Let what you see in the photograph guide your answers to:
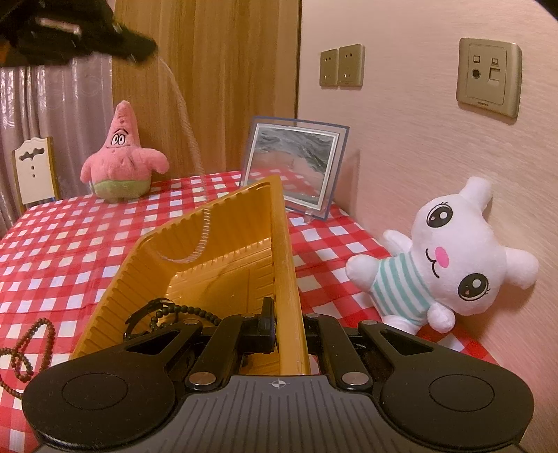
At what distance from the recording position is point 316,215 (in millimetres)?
469

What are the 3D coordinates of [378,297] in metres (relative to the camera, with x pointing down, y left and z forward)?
(0.059, -0.106, 0.256)

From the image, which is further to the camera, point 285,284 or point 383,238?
point 383,238

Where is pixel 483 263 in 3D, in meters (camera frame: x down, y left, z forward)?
(0.019, -0.173, 0.169)

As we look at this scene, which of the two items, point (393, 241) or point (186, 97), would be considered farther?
point (186, 97)

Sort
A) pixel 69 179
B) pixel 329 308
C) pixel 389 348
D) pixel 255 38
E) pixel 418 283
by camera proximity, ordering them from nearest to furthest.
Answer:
1. pixel 389 348
2. pixel 418 283
3. pixel 329 308
4. pixel 255 38
5. pixel 69 179

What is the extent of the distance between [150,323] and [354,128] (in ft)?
1.512

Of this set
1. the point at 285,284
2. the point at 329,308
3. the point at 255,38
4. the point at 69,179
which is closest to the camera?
the point at 285,284

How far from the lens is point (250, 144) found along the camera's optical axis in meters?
0.530

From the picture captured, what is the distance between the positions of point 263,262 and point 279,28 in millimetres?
659

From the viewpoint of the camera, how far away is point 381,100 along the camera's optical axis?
14.10 inches

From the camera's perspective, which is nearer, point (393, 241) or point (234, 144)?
point (393, 241)

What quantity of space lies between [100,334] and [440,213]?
330mm

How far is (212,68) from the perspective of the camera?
1.815ft

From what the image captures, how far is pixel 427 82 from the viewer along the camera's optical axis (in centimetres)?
25.6

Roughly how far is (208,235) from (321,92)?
0.450 meters

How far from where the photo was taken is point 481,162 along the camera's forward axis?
21.5 cm

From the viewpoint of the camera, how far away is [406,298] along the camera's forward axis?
228mm

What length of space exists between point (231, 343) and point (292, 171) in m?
0.445

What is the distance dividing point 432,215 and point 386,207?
190 mm

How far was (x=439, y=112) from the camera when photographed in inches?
10.02

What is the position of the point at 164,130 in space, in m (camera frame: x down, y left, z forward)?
(-0.292, 0.299, 0.599)

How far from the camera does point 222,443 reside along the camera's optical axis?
3.5cm
